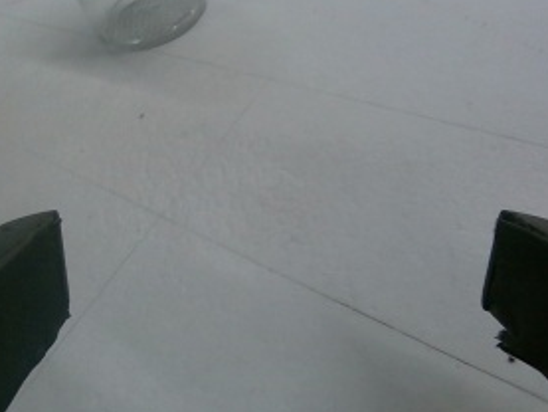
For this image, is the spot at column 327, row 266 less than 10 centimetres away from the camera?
no
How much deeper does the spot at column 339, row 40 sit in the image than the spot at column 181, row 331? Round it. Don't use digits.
eight centimetres
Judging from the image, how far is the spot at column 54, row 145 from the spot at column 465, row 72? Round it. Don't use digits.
twenty-one centimetres
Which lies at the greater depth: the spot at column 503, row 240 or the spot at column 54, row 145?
the spot at column 54, row 145
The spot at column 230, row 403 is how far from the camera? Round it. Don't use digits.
fourteen centimetres
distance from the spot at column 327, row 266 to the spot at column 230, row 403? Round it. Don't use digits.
six centimetres
